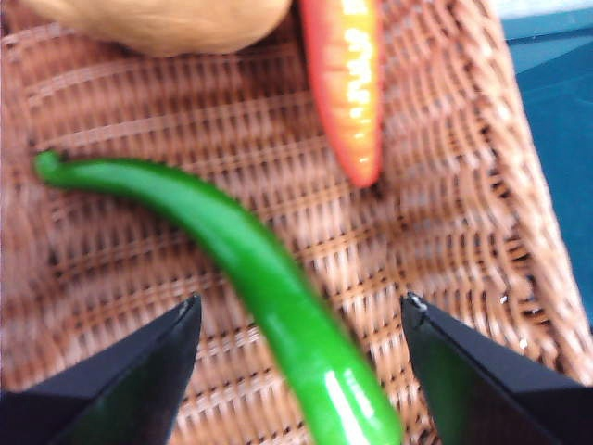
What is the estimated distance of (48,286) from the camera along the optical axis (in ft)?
0.496

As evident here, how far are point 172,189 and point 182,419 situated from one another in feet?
0.270

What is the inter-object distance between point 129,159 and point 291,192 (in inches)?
2.51

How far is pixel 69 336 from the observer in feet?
0.500

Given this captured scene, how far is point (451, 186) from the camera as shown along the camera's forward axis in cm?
15.9

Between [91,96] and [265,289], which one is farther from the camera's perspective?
[91,96]

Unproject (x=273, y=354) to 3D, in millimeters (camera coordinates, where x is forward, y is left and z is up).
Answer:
(147, 10, -46)

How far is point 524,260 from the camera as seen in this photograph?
0.477ft

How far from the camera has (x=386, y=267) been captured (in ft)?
0.593

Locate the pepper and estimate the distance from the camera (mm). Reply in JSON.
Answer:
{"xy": [270, 279], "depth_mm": 144}

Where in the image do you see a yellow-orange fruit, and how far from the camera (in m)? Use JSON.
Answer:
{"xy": [167, 23], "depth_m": 0.139}

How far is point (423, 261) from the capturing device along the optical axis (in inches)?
6.90

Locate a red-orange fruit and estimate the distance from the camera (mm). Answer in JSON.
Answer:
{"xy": [347, 83], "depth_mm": 157}

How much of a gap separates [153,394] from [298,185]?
0.114 meters

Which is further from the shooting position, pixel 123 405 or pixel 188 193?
pixel 188 193

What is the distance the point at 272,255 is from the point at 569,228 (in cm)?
15.0

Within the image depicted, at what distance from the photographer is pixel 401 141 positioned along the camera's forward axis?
172 millimetres

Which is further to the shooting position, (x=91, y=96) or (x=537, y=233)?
(x=91, y=96)

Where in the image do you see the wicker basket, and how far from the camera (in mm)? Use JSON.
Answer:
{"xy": [436, 212], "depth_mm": 166}

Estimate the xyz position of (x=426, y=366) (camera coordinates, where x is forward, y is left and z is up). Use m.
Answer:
(0.091, -0.027, -0.031)

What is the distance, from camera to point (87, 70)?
0.552ft
